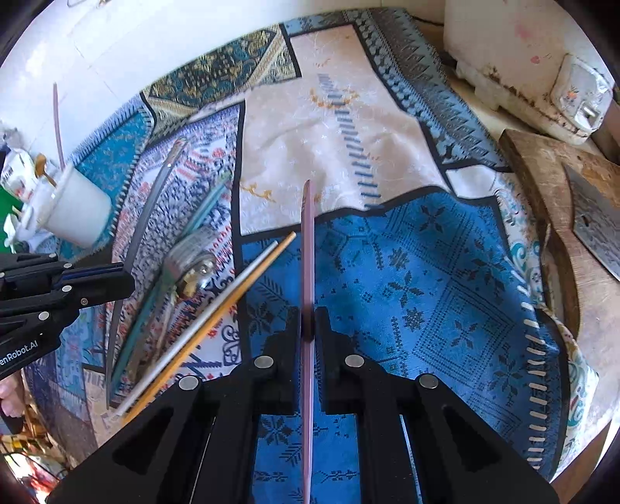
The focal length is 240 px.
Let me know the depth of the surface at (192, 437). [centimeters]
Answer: 4.9 cm
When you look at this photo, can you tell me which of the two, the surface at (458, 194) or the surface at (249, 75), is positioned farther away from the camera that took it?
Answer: the surface at (249, 75)
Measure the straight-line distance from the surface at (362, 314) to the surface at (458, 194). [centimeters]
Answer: 11.3 cm
